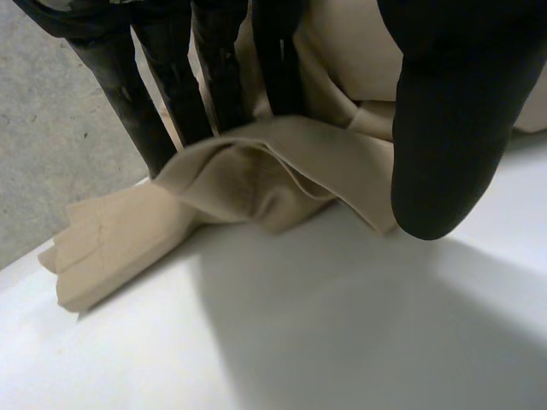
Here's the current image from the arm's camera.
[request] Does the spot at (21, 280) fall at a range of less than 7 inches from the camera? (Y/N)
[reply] N.
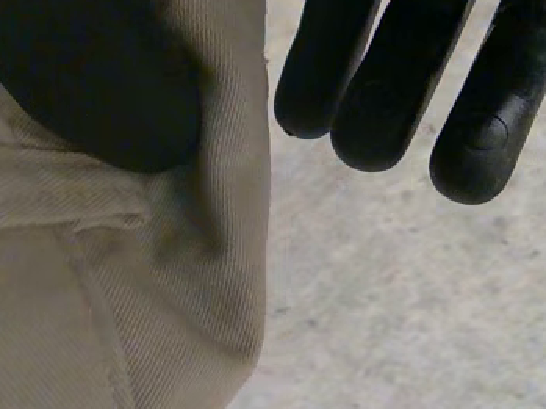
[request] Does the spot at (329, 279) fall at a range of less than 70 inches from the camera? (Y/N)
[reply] Y.
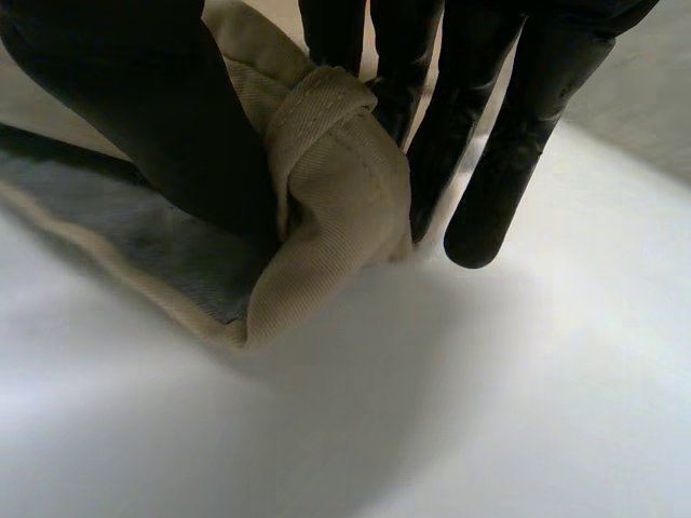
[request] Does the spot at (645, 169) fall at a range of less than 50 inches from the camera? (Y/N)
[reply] Y.
